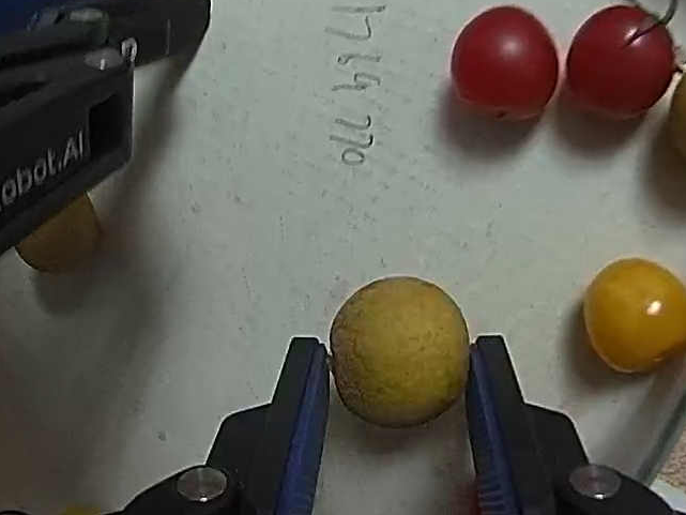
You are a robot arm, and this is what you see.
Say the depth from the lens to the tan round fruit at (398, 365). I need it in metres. 0.104
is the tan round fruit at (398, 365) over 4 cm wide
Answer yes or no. no
